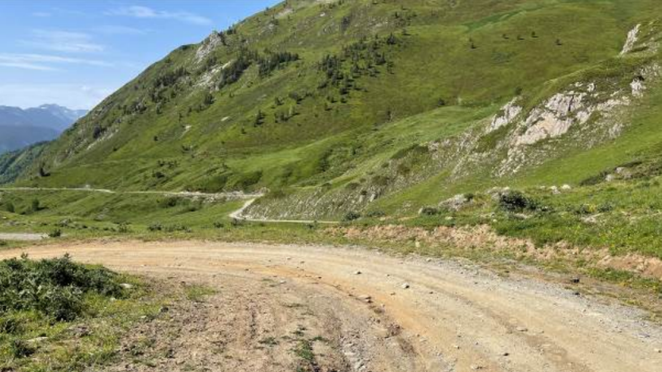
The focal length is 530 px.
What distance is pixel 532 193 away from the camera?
42.3 m

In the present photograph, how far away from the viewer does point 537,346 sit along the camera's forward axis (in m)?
15.3

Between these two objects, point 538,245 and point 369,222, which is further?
point 369,222

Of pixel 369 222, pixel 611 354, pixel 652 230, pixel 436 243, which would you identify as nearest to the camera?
pixel 611 354

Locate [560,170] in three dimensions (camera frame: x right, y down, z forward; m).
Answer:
(26.62, -1.79, 61.16)

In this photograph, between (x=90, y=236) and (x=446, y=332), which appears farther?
(x=90, y=236)

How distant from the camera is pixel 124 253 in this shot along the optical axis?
3456cm

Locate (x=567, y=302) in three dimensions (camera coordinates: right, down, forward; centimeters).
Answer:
(870, 428, 1938)

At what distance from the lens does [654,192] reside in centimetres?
3042

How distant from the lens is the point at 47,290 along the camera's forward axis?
1811 cm

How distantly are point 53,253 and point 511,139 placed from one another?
199ft

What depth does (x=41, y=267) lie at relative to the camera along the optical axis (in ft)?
69.1

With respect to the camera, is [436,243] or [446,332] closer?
[446,332]

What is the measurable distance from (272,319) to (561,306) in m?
10.3

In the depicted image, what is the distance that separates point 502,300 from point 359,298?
5.50 metres

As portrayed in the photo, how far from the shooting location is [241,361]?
1387cm

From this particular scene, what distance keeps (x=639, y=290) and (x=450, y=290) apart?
717cm

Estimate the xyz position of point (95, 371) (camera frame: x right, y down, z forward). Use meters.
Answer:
(-5.55, 4.38, 12.41)

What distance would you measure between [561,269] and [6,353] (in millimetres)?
21597

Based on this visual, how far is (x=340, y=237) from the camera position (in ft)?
125

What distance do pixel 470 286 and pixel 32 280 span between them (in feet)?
55.5

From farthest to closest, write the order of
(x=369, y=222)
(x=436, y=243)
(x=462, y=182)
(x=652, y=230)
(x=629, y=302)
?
(x=462, y=182)
(x=369, y=222)
(x=436, y=243)
(x=652, y=230)
(x=629, y=302)

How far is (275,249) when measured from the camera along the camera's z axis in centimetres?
3406
